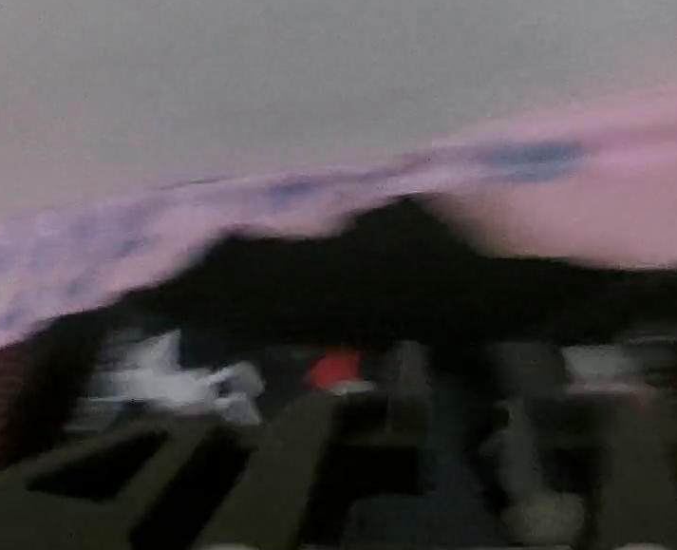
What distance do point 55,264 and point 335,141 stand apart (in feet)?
0.56

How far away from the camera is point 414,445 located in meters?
0.09

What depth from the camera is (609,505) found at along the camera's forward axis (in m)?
0.06

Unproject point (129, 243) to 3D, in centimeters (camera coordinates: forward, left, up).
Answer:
(32.9, 10.0, 1.3)

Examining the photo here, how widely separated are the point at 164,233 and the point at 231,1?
12.7 centimetres

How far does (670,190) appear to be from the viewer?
0.690ft

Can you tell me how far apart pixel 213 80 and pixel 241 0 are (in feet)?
0.14

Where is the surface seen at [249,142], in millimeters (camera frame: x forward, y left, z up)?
(285, 37, 54)

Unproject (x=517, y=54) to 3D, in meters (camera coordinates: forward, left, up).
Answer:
(0.218, -0.058, 0.072)

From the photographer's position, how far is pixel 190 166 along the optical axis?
308 mm

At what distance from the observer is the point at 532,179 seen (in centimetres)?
24.1

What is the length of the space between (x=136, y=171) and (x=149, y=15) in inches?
3.77

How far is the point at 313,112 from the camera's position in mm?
263

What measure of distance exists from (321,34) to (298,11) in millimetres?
11

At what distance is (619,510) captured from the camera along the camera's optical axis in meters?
0.06

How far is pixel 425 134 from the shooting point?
26.0 cm

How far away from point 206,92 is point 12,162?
13.8 centimetres

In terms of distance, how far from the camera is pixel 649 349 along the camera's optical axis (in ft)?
0.55
